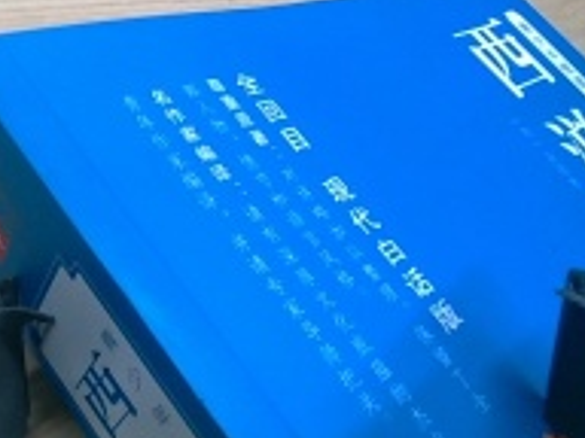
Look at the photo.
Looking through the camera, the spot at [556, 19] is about 360 mm away.
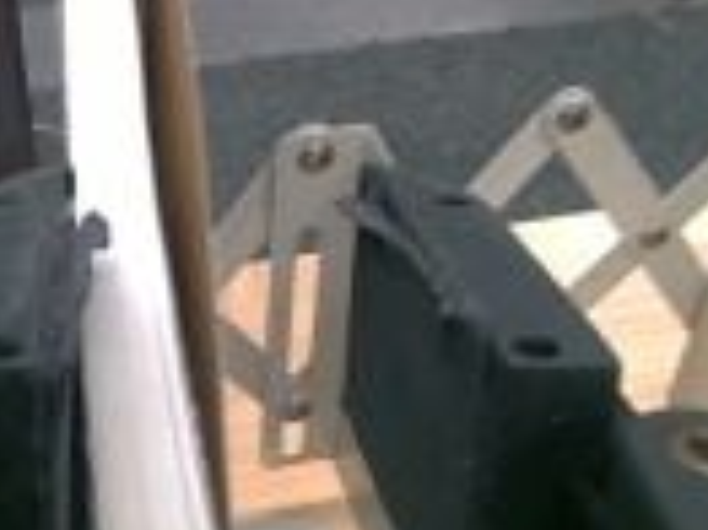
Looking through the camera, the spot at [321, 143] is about 292 mm away.
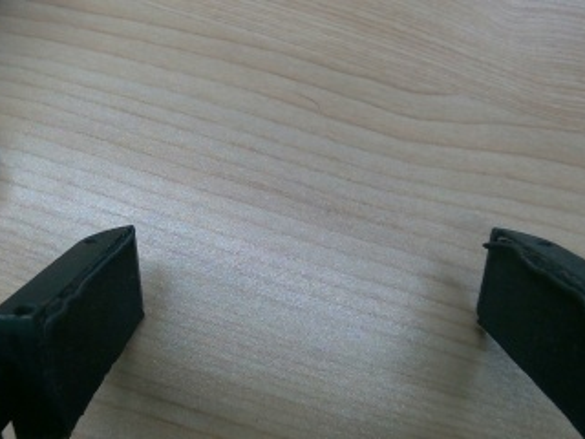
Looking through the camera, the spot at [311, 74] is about 128 mm away.
